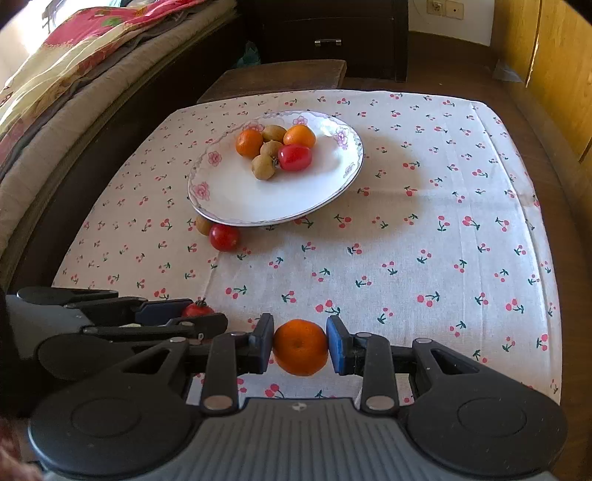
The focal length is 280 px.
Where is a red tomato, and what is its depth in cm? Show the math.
Location: (295, 157)
Edge pixels: (278, 157), (311, 157)
Size in the image = 311 - 278 = 33 px
Actual size ≈ 3.4 cm
Depth = focal length · actual size / size in the image = 280 · 3.4 / 33 = 28.8 cm
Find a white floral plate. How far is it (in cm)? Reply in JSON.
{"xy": [226, 194], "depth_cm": 28.5}
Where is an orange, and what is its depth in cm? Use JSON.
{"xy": [300, 349], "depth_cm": 12.2}
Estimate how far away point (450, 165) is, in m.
0.262
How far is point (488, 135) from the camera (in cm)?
27.5
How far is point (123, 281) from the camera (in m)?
0.259
